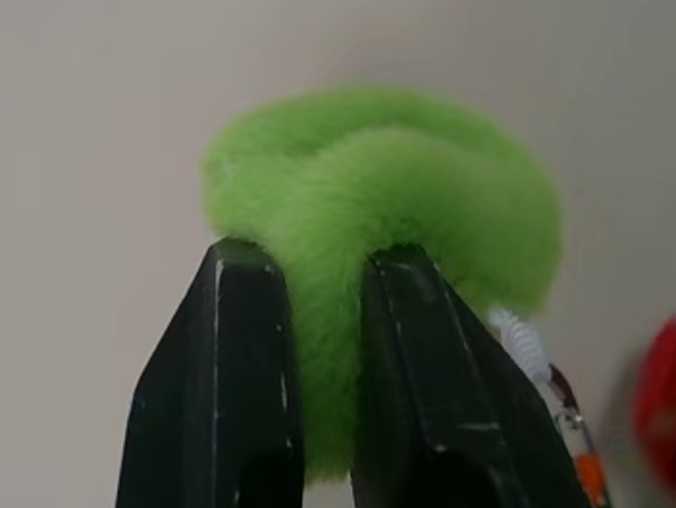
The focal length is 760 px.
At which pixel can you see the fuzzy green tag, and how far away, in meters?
[395,174], 0.090 meters

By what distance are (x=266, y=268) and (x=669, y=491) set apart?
3.02 inches

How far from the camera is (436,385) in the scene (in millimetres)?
69

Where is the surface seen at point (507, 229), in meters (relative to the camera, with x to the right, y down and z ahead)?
(0.021, -0.003, 0.099)

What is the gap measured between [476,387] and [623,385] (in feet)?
0.206

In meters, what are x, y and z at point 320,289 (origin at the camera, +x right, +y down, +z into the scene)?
(-0.002, 0.004, 0.081)

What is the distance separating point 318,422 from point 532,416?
2.1 cm

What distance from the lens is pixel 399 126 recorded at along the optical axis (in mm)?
109

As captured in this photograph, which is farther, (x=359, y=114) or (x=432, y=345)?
(x=359, y=114)

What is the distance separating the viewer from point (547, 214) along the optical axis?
0.356 ft

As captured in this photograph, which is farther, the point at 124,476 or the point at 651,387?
the point at 651,387

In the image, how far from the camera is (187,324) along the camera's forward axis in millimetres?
75

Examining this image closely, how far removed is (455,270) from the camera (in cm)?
9.3

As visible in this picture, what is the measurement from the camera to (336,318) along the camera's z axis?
0.265ft

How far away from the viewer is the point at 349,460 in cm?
8.2

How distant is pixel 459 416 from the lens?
6.7 centimetres
